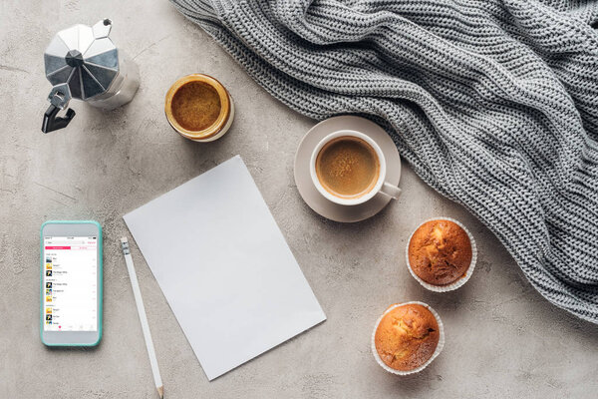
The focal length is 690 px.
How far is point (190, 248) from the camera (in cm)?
78.8
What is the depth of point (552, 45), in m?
0.734
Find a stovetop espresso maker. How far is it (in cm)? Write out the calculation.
Pixel: (87, 72)
Edges: (42, 131), (111, 21)
Span in pixels = √((111 − 42)² + (131 − 21)²) = 130 px
Physical span ≈ 13.0 cm
Depth = focal length × physical span ÷ span in pixels = 690 × 13.0 ÷ 130 = 69.0 cm
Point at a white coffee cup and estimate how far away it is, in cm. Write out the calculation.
Pixel: (375, 188)
Edges: (314, 149), (398, 197)
Span in pixels = √((398 − 314)² + (197 − 149)²) = 97 px
Physical span ≈ 10.3 cm
Depth = focal length × physical span ÷ span in pixels = 690 × 10.3 ÷ 97 = 73.3 cm
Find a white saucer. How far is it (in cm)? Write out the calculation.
Pixel: (316, 195)
Edges: (323, 215), (366, 119)
Span in pixels = √((366 − 323)² + (215 − 119)²) = 105 px
Physical span ≈ 11.7 cm
Depth = focal length × physical span ÷ span in pixels = 690 × 11.7 ÷ 105 = 76.9 cm
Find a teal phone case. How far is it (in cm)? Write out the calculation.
Pixel: (99, 288)
Edges: (72, 220), (72, 345)
Span in pixels = 345 − 220 = 125 px
Physical span ≈ 14.1 cm
Depth = focal length × physical span ÷ span in pixels = 690 × 14.1 ÷ 125 = 77.8 cm
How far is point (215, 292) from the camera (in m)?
0.790
